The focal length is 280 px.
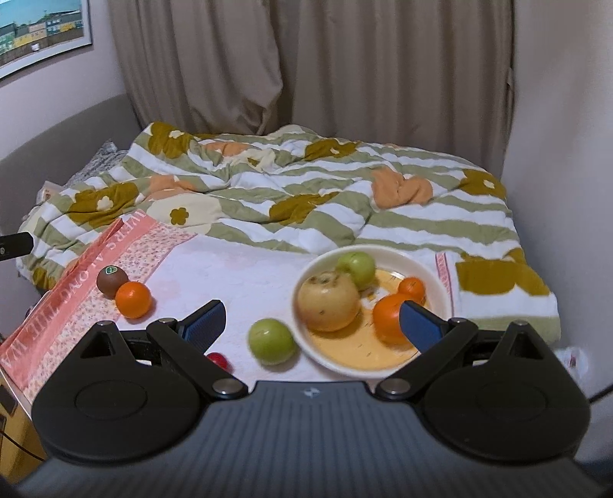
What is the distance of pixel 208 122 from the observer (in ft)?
4.68

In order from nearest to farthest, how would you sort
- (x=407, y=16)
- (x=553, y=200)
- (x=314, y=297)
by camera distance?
(x=314, y=297)
(x=553, y=200)
(x=407, y=16)

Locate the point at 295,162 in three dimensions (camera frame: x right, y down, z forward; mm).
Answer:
(-62, -308, 1181)

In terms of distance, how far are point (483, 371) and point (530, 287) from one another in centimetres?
55.8

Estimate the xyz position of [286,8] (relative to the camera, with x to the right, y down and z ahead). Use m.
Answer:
(-0.111, -1.086, 1.051)

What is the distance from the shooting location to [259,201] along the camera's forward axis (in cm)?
91.1

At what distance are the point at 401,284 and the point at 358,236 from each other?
44.0 centimetres

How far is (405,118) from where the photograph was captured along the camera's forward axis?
1290mm

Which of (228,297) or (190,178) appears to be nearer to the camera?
(228,297)

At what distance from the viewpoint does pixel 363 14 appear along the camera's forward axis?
3.298 feet

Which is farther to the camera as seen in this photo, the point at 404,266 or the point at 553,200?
the point at 553,200

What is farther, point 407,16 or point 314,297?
point 407,16

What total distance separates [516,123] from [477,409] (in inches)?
53.05

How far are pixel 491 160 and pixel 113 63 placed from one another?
225.7 cm

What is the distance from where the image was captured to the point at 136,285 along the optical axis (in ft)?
1.18

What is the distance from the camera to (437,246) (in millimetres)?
695

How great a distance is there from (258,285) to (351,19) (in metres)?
1.26

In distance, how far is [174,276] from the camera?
428 mm

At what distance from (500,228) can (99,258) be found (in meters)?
1.03

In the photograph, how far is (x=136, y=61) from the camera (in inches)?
50.37

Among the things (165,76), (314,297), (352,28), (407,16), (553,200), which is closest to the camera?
(314,297)

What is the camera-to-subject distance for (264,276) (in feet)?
1.38

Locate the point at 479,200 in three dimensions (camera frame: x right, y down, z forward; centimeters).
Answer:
(57.6, -11.7, 84.9)
